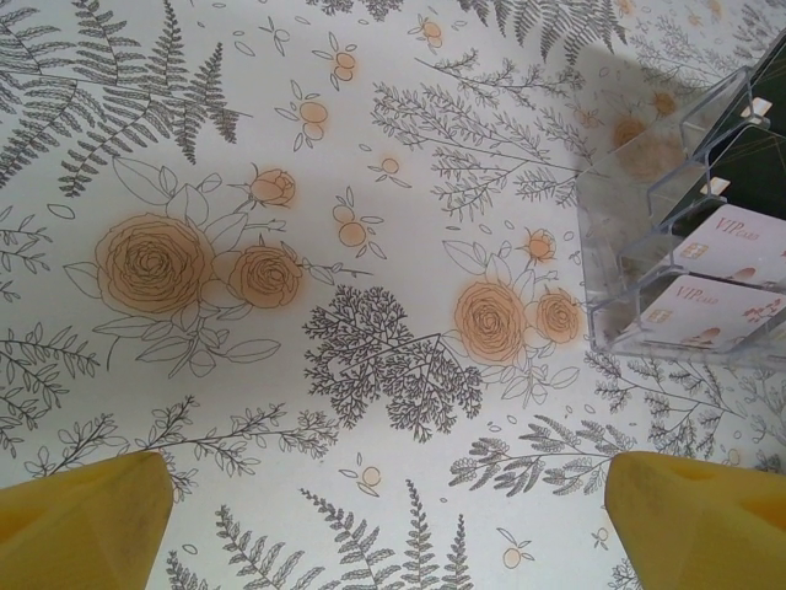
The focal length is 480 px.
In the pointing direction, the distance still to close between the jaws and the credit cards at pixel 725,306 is 146 mm.
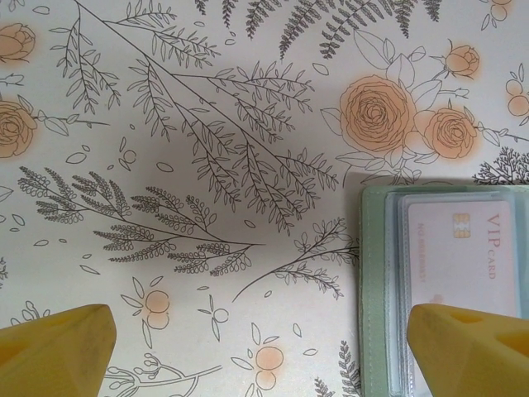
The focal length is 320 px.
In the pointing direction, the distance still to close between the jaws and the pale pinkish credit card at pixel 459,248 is 55 mm.
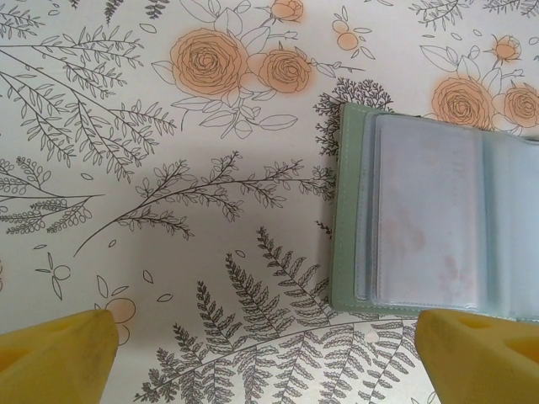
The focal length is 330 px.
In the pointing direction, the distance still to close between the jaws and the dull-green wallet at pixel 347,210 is 73 mm.
